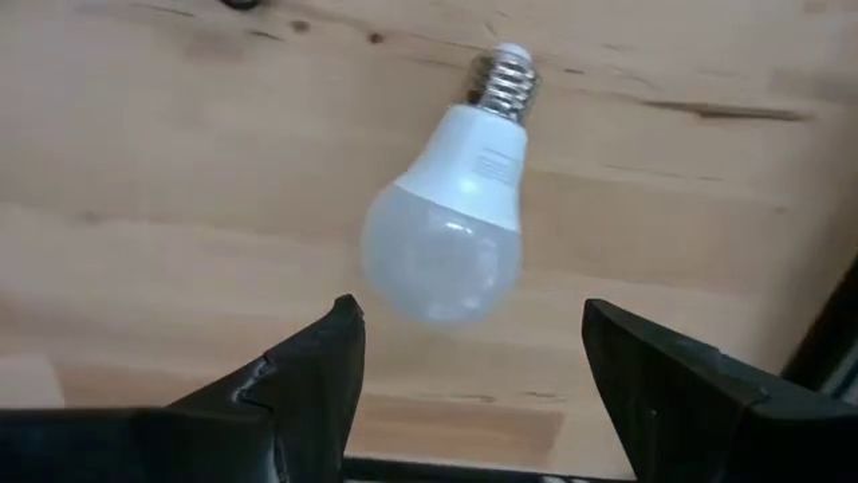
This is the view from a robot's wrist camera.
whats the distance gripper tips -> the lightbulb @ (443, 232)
4.2 centimeters

